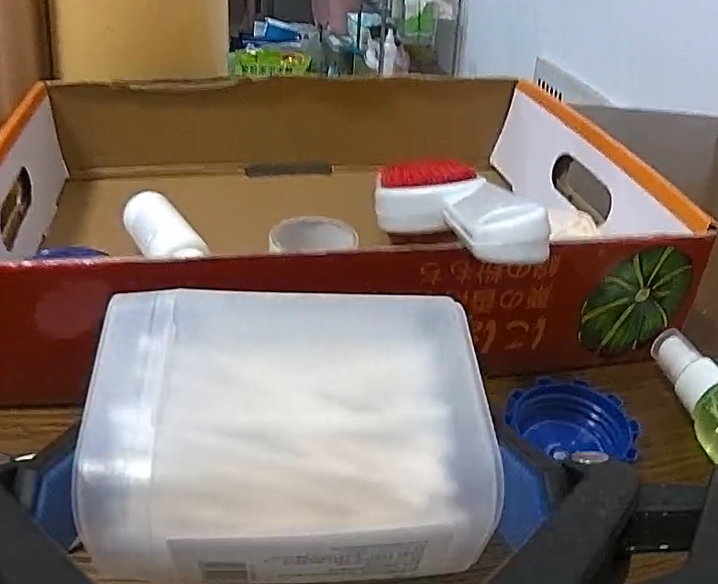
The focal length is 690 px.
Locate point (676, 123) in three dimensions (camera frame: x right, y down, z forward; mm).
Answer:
(342, -174, 662)

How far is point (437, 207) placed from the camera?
0.302 m

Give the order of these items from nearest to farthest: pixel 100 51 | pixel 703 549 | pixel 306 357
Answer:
pixel 703 549 < pixel 306 357 < pixel 100 51

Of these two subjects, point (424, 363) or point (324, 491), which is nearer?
point (324, 491)

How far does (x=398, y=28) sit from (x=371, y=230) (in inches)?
67.18

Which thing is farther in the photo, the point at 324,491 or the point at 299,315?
the point at 299,315

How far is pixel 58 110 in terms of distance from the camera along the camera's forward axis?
39.8 cm

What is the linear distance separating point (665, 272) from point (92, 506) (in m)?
0.252

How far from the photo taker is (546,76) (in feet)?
4.928

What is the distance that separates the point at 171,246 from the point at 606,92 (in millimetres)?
1199

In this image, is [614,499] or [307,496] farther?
[307,496]

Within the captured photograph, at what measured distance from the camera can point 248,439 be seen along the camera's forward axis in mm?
123

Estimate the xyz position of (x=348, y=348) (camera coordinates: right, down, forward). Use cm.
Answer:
(-0.2, 1.2, 14.2)

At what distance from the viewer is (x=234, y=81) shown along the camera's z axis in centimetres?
41.7

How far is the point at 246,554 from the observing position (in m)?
0.116

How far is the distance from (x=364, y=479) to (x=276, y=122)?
353mm

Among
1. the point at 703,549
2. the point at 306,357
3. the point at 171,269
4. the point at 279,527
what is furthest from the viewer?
the point at 171,269

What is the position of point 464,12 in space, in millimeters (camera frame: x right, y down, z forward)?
(336, -847, 1963)

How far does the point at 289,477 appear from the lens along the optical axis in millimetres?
120

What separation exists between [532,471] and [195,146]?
14.48 inches

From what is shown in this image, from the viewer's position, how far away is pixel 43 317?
0.227 metres

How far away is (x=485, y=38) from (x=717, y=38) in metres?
0.986

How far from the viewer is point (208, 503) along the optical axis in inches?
4.56
